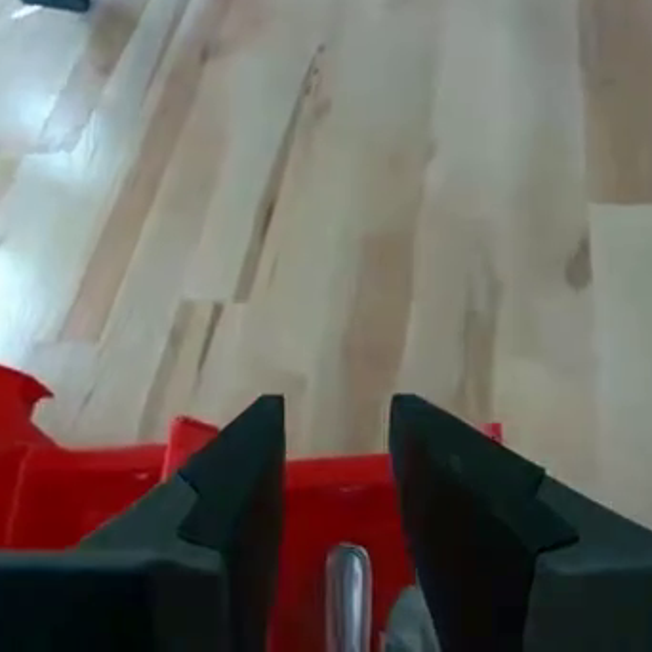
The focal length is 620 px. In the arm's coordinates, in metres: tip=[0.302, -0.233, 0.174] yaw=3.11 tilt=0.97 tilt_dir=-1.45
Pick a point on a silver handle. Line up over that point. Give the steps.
Silver handle: at (346, 580)
Spot straight below the gripper: (406, 604)
Offset right in the image ≈ -0.023 m
Offset up in the image ≈ 0.008 m
Image right, in the arm's axes = (cos(yaw), sin(yaw)) = (cos(3.11), sin(3.11)) = (-1.000, 0.032)
Image up, in the arm's axes = (-sin(yaw), cos(yaw)) = (-0.032, -1.000)
Move = offset right × image right + offset up × image up = -0.023 × (-1.000, 0.032) + 0.008 × (-0.032, -1.000) = (0.023, -0.009) m
Goal = tip + move = (0.302, -0.233) + (0.023, -0.009) = (0.325, -0.242) m
Distance to move = √(0.023² + (-0.009)²) = 0.025 m
Lined up to begin with (within 0.02 m)? 0.025 ≥ 0.02, so no
